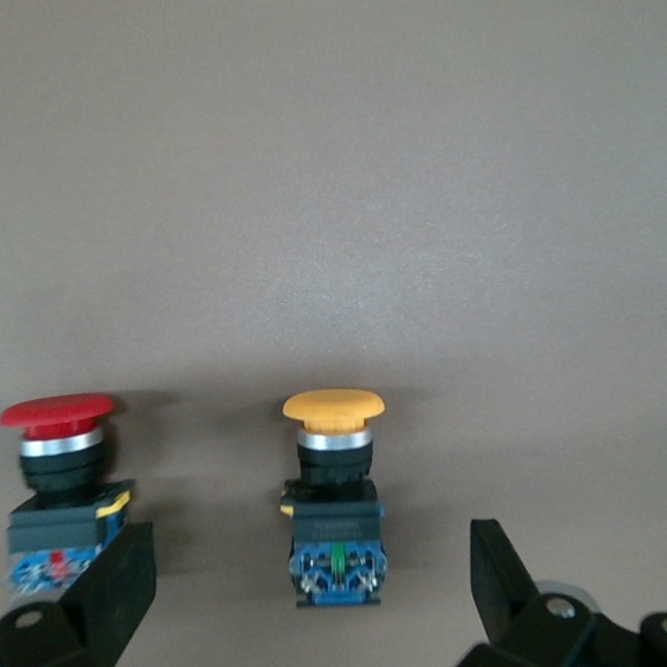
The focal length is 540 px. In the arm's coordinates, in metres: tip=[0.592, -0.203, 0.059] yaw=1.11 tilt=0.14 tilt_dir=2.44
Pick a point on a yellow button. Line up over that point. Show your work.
Yellow button: at (334, 485)
Where the gripper would land: (315, 494)
Offset right in the picture ≈ 0.007 m
Offset up in the picture ≈ 0.002 m
Picture right, in the arm's axes = (cos(yaw), sin(yaw)) = (cos(1.11), sin(1.11)) = (0.445, 0.896)
Picture up, in the arm's axes = (-sin(yaw), cos(yaw)) = (-0.896, 0.445)
Move = offset right · picture right + offset up · picture up = 0.007 · (0.445, 0.896) + 0.002 · (-0.896, 0.445) = (0.001, 0.007) m
Goal = tip + move = (0.592, -0.203) + (0.001, 0.007) = (0.593, -0.196) m
Length of the move = √(0.001² + 0.007²) = 0.007 m
Lined up already (within 0.02 m)? 0.007 < 0.02, so yes
